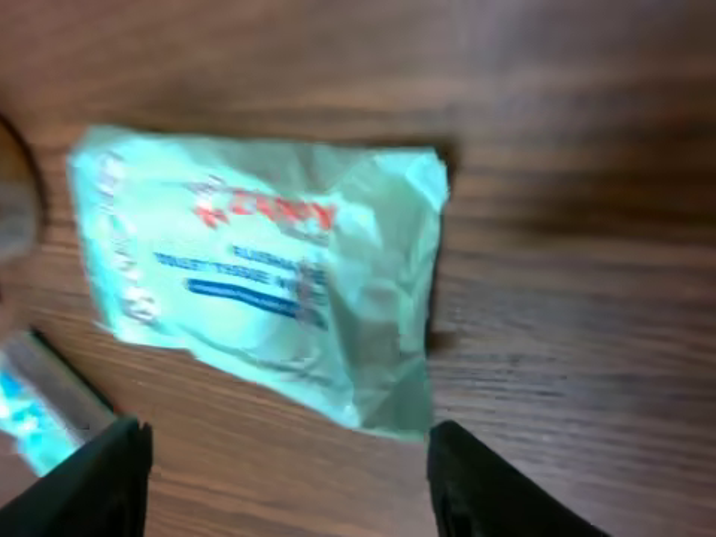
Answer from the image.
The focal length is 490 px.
the wipes packet near column 260, row 276 lateral side relative to the gripper = left
the wipes packet near column 260, row 276 offset from the fingertips along pointing direction (cm) = 5
